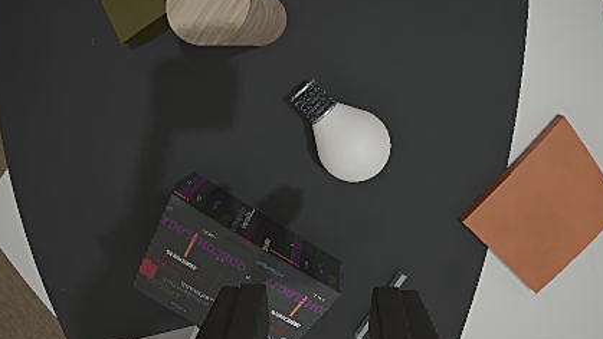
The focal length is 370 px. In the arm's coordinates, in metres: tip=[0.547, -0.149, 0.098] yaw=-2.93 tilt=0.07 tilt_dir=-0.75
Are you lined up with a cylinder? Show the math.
Cylinder: at (223, 7)
Going straight down, the gripper lands at: (329, 172)
Offset right in the image ≈ -0.033 m
Offset up in the image ≈ 0.076 m
Image right, in the arm's axes = (cos(yaw), sin(yaw)) = (cos(-2.93), sin(-2.93)) = (-0.978, -0.210)
Image up, in the arm's axes = (-sin(yaw), cos(yaw)) = (0.210, -0.978)
Move = offset right × image right + offset up × image up = -0.033 × (-0.978, -0.210) + 0.076 × (0.210, -0.978) = (0.048, -0.067) m
Target = tip + move = (0.547, -0.149) + (0.048, -0.067) = (0.595, -0.216) m
Length of the move = √(0.048² + (-0.067)²) = 0.082 m
Lined up (within 0.02 m)? 0.082 ≥ 0.02, so no
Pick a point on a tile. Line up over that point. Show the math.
Tile: at (544, 206)
Going straight down, the gripper lands at: (329, 172)
Offset right in the image ≈ 0.136 m
Offset up in the image ≈ -0.020 m
Image right, in the arm's axes = (cos(yaw), sin(yaw)) = (cos(-2.93), sin(-2.93)) = (-0.978, -0.210)
Image up, in the arm's axes = (-sin(yaw), cos(yaw)) = (0.210, -0.978)
Move = offset right × image right + offset up × image up = 0.136 × (-0.978, -0.210) + (-0.020) × (0.210, -0.978) = (-0.137, -0.009) m
Target = tip + move = (0.547, -0.149) + (-0.137, -0.009) = (0.410, -0.158) m
Length of the move = √((-0.137)² + (-0.009)²) = 0.137 m
Lined up already (within 0.02 m)? 0.137 ≥ 0.02, so no
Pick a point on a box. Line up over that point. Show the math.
Box: at (233, 253)
Going straight down, the gripper lands at: (329, 172)
Offset right in the image ≈ -0.050 m
Offset up in the image ≈ -0.042 m
Image right, in the arm's axes = (cos(yaw), sin(yaw)) = (cos(-2.93), sin(-2.93)) = (-0.978, -0.210)
Image up, in the arm's axes = (-sin(yaw), cos(yaw)) = (0.210, -0.978)
Move = offset right × image right + offset up × image up = -0.050 × (-0.978, -0.210) + (-0.042) × (0.210, -0.978) = (0.040, 0.052) m
Target = tip + move = (0.547, -0.149) + (0.040, 0.052) = (0.587, -0.097) m
Length of the move = √(0.040² + 0.052²) = 0.066 m
Lined up already (within 0.02 m)? 0.066 ≥ 0.02, so no
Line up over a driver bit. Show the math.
Driver bit: at (363, 326)
Going straight down, the gripper lands at: (329, 172)
Offset right in the image ≈ 0.027 m
Offset up in the image ≈ -0.118 m
Image right, in the arm's axes = (cos(yaw), sin(yaw)) = (cos(-2.93), sin(-2.93)) = (-0.978, -0.210)
Image up, in the arm's axes = (-sin(yaw), cos(yaw)) = (0.210, -0.978)
Move = offset right × image right + offset up × image up = 0.027 × (-0.978, -0.210) + (-0.118) × (0.210, -0.978) = (-0.051, 0.110) m
Target = tip + move = (0.547, -0.149) + (-0.051, 0.110) = (0.496, -0.039) m
Length of the move = √((-0.051)² + 0.110²) = 0.121 m
Lined up already (within 0.02 m)? 0.121 ≥ 0.02, so no
